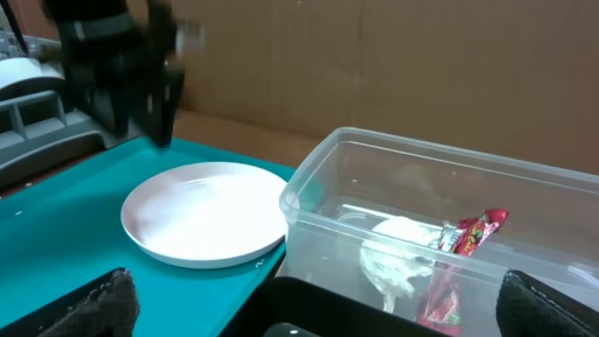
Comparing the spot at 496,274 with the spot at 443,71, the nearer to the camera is the spot at 496,274.
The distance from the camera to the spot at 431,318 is 0.285 meters.
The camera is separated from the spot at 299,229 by 0.299 meters.
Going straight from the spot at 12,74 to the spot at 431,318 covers 0.519 meters.
